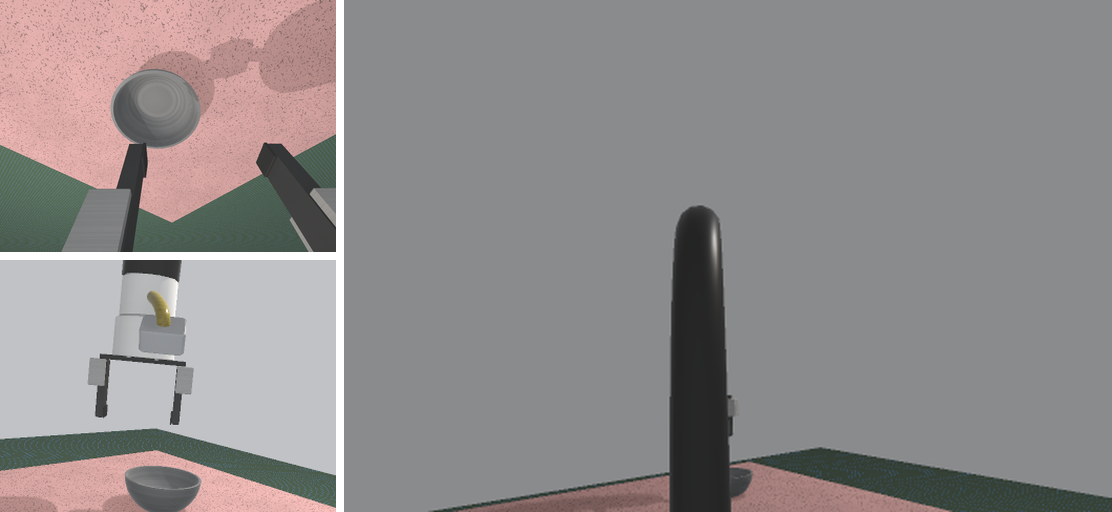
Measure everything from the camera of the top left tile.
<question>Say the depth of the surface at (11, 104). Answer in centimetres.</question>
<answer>22.1 centimetres</answer>
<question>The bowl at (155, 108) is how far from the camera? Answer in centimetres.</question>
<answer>22.1 centimetres</answer>
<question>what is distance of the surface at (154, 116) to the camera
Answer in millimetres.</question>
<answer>227 millimetres</answer>
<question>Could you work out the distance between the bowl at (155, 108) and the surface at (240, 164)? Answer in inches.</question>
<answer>7.1 inches</answer>
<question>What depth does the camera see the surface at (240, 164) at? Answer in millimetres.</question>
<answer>289 millimetres</answer>
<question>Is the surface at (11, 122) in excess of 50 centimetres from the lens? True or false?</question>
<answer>false</answer>
